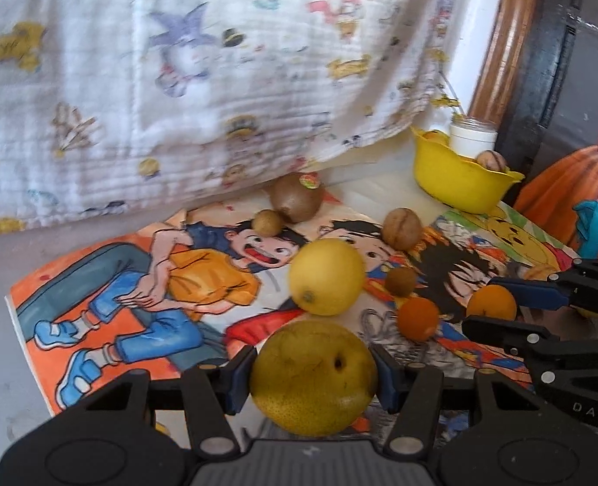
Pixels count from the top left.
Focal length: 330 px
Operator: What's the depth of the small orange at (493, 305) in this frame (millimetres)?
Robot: Approximately 167 mm.
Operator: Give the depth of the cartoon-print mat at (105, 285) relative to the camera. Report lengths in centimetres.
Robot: Approximately 19.9 cm.
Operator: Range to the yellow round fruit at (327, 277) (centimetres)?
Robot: Approximately 21.0 cm.
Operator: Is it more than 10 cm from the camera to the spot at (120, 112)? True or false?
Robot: True.
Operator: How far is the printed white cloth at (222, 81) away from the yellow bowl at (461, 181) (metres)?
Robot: Approximately 0.391 m.
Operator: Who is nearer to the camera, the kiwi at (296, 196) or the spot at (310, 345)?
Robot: The spot at (310, 345).
